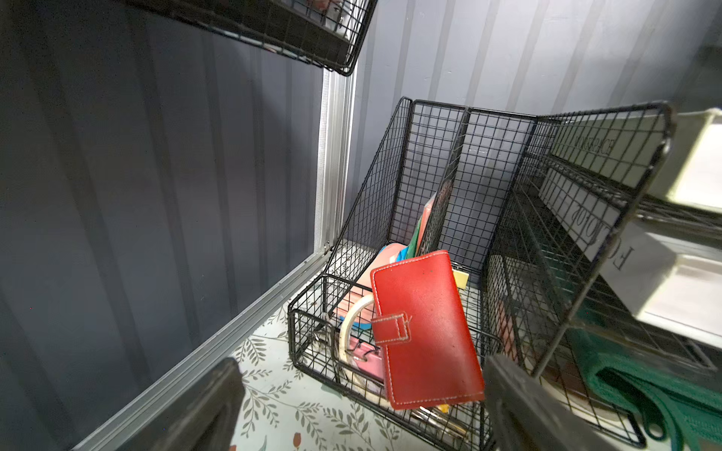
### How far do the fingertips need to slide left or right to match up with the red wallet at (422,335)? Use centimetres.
right by 4.9 cm

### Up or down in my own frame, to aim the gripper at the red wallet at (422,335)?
down

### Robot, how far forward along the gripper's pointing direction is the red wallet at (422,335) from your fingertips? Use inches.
3.1 in

